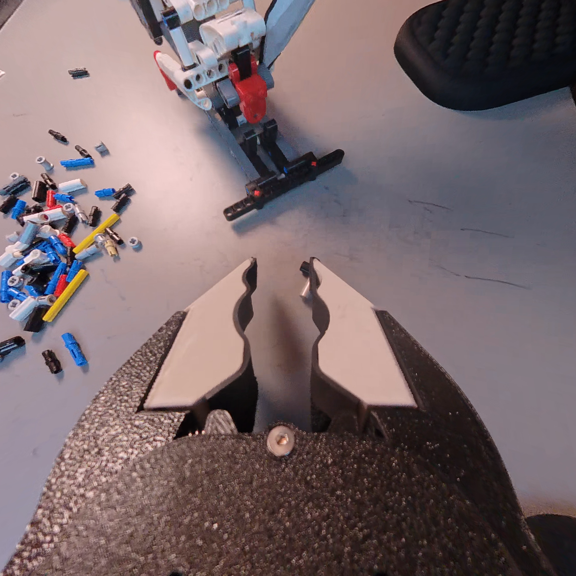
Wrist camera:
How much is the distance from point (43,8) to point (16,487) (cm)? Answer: 47.4 cm.
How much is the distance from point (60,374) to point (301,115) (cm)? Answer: 26.8 cm.
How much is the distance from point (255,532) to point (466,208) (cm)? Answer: 22.2 cm.
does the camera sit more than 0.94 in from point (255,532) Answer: Yes.
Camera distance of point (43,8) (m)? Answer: 0.278 m.
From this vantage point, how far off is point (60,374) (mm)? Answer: 152 mm.
